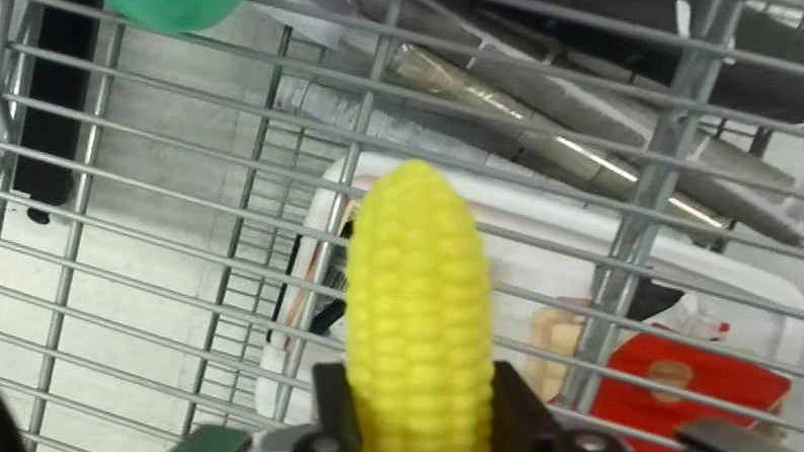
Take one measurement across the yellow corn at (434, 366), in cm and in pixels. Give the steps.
Real size ≈ 3.0 cm
Edge pixels: (345, 366), (493, 367)
Size in the image = sqrt((493 - 345)^2 + (367 - 366)^2) = 148 px
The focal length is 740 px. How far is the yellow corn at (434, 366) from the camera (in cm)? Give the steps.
Distance = focal length * real size / size in the image = 740 * 3.0 / 148 = 15.0 cm
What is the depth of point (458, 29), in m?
0.75
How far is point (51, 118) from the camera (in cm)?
94.3
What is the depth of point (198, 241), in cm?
105.0
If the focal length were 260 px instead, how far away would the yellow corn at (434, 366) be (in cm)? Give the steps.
Distance = focal length * real size / size in the image = 260 * 3.0 / 148 = 5.3 cm
